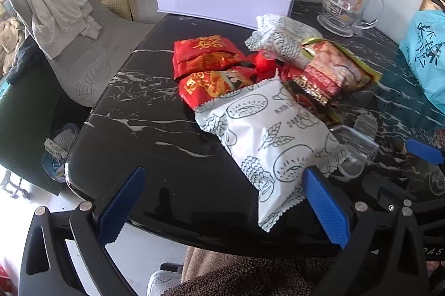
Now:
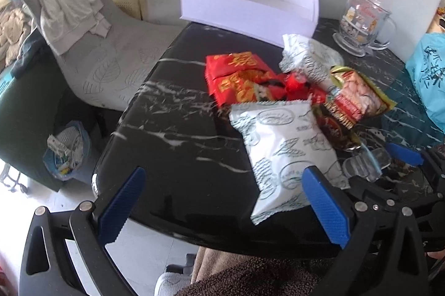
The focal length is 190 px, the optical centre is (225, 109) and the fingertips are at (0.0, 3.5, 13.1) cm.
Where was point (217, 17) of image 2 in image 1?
[190, 6]
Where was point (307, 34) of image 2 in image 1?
[281, 13]
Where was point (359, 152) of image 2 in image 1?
[341, 133]
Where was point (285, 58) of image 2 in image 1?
[253, 37]
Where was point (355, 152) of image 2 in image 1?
[336, 132]
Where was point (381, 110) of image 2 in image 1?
[363, 83]
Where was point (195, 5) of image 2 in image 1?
out of view
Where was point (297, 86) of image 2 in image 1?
[265, 64]
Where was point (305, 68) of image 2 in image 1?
[275, 44]
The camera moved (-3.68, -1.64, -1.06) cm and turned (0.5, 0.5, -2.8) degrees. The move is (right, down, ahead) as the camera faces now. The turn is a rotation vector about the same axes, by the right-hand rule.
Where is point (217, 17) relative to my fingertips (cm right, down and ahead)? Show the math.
Match in image 1: (190, 6)
Lens distortion: too large to triangulate
Depth by eye ≈ 28.1 cm
Right of the camera ≈ -1.3 cm
Down from the camera ≈ -14.8 cm
Offset = (right, down, depth) - fingertips = (-1.3, -14.8, 28.1) - (0.0, 3.5, 13.1) = (-1.3, -18.3, 15.0) cm
Would closing now pinch that exact spot? no
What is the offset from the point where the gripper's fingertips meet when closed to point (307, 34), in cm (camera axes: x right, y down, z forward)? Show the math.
Match in image 1: (281, 13)
Lens distortion: too large to triangulate
Depth by eye ≈ 24.0 cm
Right of the camera ≈ 11.9 cm
Down from the camera ≈ -10.8 cm
Offset = (right, down, depth) - fingertips = (11.9, -10.8, 24.0) - (0.0, 3.5, 13.1) = (11.9, -14.3, 10.9) cm
Would closing now pinch that exact spot? no
